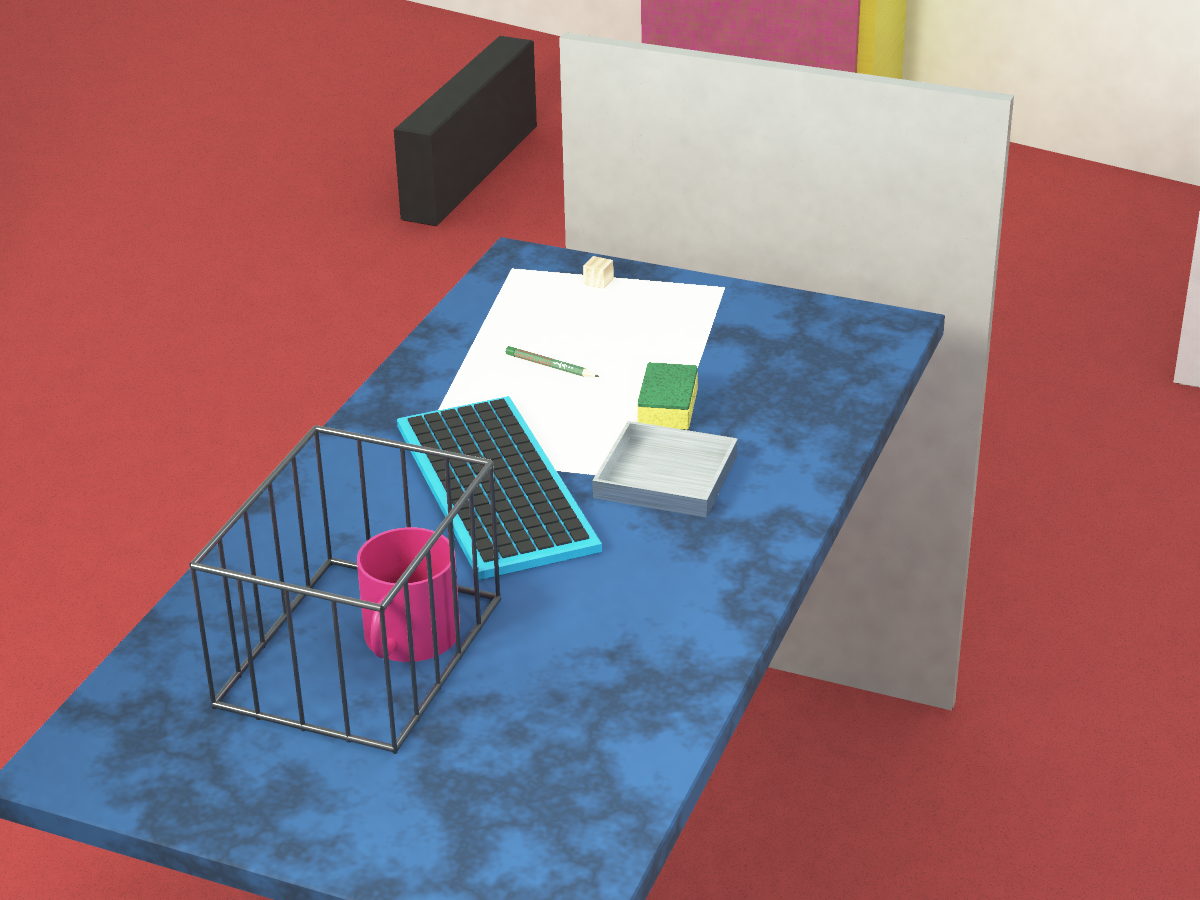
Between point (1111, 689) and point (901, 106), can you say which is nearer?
point (901, 106)

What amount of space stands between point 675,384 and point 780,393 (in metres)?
0.127

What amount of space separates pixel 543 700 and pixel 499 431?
0.433 meters

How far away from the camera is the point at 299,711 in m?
1.895

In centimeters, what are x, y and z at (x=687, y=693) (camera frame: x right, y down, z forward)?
(8.0, 22.4, 194.2)

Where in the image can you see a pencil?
(549, 362)

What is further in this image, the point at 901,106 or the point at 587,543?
the point at 901,106

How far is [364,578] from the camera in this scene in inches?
77.03

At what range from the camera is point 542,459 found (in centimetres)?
224.5

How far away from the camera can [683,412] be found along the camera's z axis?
7.545 feet

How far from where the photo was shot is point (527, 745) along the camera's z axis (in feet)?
6.187

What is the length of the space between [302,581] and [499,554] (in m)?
0.197

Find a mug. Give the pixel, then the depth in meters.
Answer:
(386, 569), 2.029 meters

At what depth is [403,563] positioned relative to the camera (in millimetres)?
2033

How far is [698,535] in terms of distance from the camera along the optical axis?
2.149 metres

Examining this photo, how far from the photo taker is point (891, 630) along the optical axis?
10.159ft

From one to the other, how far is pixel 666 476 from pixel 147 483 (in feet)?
5.498

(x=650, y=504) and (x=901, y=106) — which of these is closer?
(x=650, y=504)

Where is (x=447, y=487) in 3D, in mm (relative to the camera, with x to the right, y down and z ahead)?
(-145, 36, 2007)
